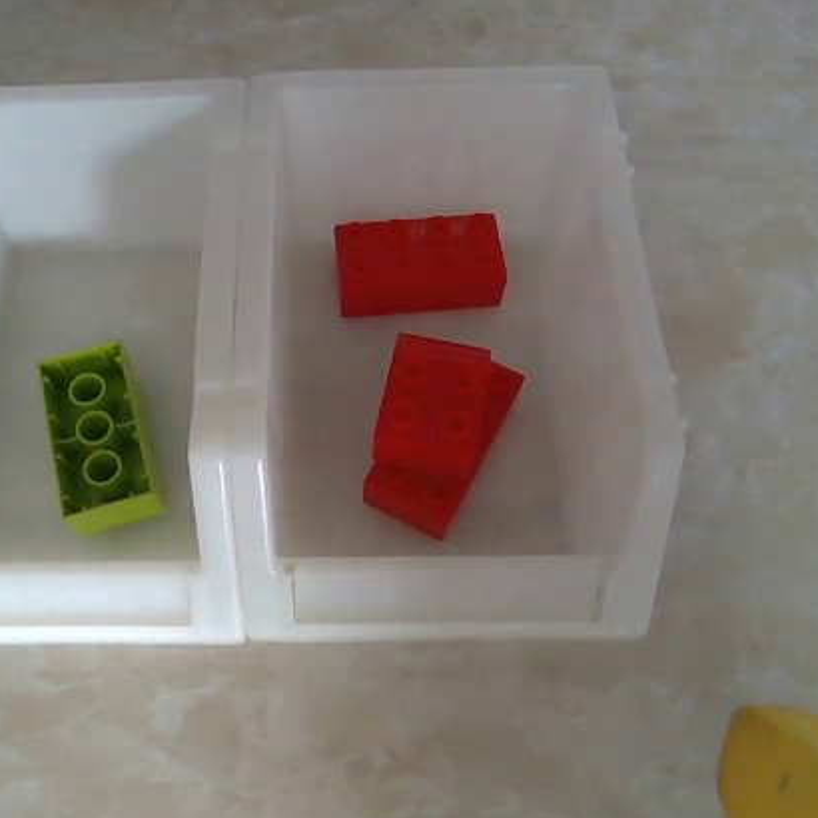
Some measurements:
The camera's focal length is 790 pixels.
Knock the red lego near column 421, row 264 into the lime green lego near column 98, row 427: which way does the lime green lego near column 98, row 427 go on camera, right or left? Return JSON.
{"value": "left"}
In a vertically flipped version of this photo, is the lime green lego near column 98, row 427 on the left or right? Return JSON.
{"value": "left"}
